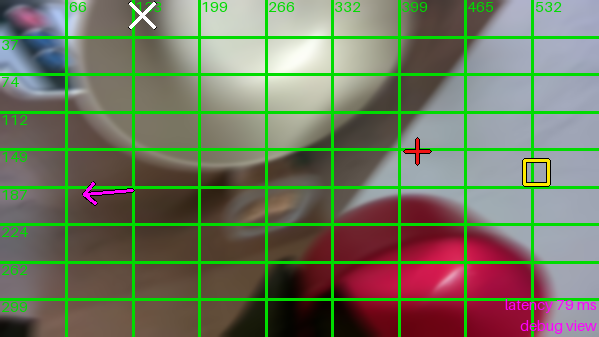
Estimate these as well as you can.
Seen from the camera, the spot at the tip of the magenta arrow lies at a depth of 37 cm.
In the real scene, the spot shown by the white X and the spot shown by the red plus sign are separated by 47 cm, point to point.
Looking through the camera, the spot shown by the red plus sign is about 53 cm away.
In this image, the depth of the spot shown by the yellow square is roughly 35 cm.
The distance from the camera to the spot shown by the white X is 16 cm.
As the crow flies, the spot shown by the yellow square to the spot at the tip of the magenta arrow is 54 cm.
